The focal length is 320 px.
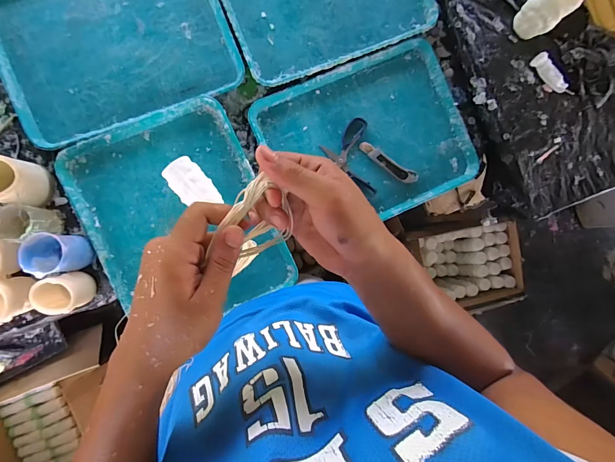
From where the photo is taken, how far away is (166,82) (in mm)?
673

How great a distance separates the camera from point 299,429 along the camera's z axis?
0.919 ft

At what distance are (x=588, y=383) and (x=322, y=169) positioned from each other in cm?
175.5

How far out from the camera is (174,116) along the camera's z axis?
66.6cm

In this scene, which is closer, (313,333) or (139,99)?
(313,333)

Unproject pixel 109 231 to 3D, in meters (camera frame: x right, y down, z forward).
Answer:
(-0.395, 0.001, 0.648)

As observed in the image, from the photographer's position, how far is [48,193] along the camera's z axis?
0.63 m

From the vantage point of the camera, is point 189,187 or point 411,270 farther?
point 189,187

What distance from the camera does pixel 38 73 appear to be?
0.64 meters

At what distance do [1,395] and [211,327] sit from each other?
1309 millimetres

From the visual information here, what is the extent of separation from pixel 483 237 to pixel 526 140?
0.62 meters

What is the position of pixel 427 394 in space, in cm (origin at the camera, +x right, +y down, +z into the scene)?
(11.0, 14.9, 29.6)

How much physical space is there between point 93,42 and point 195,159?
0.30m

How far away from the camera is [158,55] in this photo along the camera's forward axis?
666mm

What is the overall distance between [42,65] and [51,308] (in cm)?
47.2

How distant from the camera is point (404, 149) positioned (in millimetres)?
731

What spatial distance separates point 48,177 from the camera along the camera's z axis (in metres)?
0.63

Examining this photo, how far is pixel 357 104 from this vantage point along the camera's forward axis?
2.370 feet

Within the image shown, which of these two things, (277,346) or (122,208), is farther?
(122,208)

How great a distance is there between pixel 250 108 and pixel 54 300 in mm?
524

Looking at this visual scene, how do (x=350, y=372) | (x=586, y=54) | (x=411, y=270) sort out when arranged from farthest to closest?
1. (x=586, y=54)
2. (x=350, y=372)
3. (x=411, y=270)

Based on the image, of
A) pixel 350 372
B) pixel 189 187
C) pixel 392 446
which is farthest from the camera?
pixel 189 187

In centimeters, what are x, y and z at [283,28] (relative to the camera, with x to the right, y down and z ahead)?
(-5.2, -44.0, 70.5)
